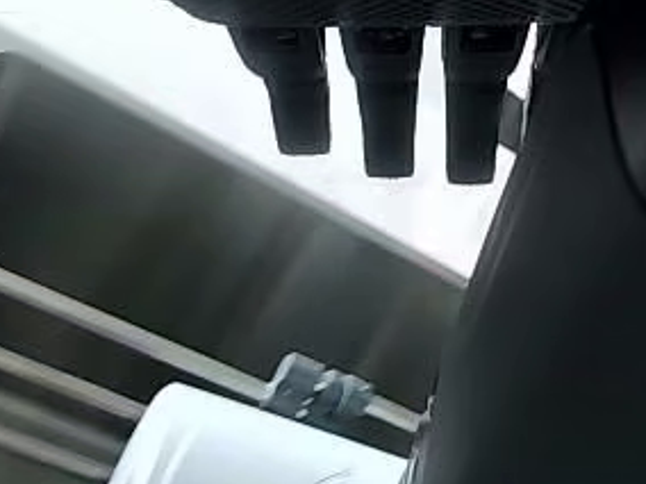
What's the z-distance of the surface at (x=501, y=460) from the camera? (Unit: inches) 3.0
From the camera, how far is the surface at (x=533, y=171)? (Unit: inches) 2.7
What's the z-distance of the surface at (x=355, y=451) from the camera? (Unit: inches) 8.1
